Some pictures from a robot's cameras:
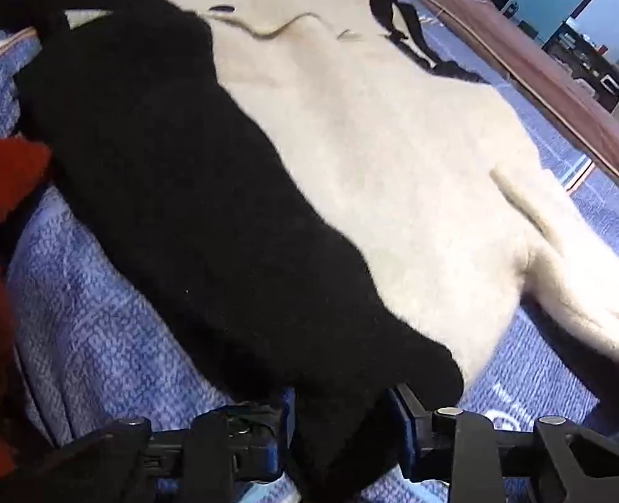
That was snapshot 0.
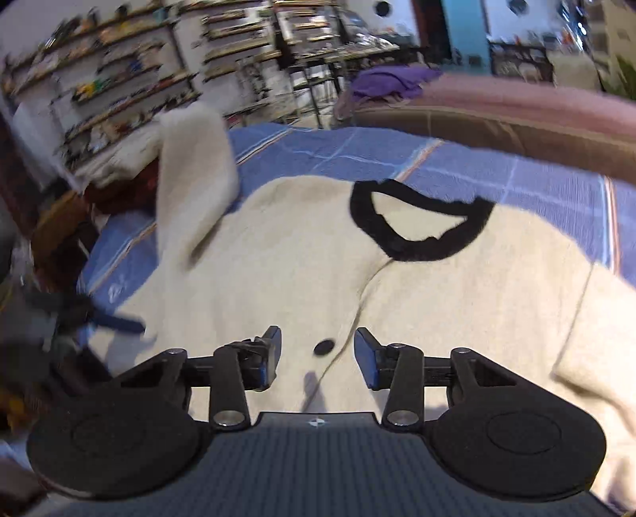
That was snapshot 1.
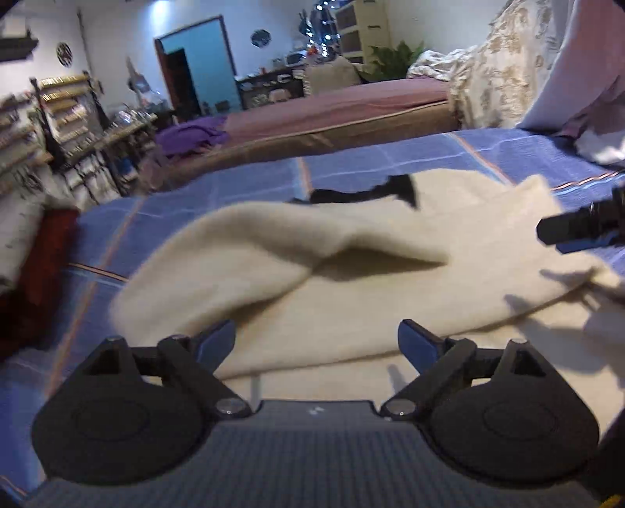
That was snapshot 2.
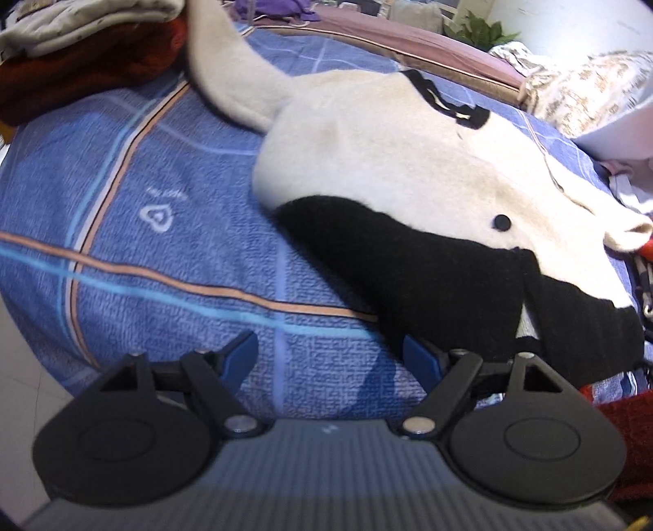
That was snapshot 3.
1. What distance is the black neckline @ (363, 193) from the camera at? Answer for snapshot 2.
0.355 m
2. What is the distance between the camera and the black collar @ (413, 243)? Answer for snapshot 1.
0.312 m
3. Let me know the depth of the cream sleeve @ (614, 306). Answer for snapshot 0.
0.266 m
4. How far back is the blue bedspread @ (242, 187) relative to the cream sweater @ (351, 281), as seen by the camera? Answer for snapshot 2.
0.201 m
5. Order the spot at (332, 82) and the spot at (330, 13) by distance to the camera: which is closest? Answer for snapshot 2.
The spot at (332, 82)
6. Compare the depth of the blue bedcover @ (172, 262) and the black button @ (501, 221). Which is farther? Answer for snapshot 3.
The black button
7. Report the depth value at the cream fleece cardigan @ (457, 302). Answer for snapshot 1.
0.241 m
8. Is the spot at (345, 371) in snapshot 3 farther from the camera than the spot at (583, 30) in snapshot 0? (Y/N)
N
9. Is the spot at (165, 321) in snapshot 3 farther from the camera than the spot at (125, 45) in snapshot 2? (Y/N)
N
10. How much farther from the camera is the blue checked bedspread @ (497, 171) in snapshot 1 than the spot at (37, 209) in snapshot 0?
0.204 m
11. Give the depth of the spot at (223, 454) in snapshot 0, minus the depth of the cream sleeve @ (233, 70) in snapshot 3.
-0.190 m
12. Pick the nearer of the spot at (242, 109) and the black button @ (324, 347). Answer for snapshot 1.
The black button @ (324, 347)
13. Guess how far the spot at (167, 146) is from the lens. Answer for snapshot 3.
0.220 m
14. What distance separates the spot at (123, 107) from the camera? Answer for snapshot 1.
1.816 m
